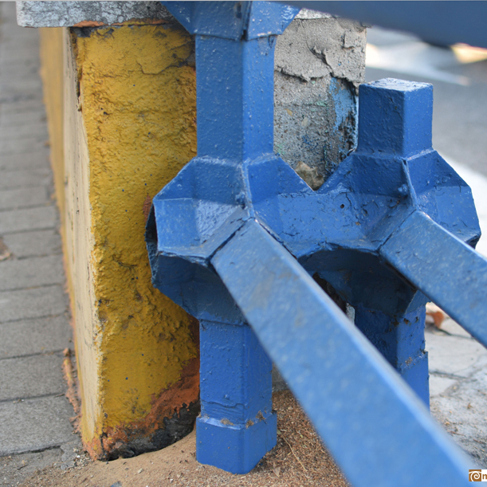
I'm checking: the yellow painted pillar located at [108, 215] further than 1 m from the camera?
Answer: No.
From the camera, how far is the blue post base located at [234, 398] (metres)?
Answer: 0.721 m or so.
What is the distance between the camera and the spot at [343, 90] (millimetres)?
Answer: I'd say 801 mm.
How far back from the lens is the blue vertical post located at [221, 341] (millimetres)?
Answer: Close to 717 mm.
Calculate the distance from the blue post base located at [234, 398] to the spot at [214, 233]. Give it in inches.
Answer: My estimate is 5.4 in.
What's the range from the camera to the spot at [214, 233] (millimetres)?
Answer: Approximately 670 mm.
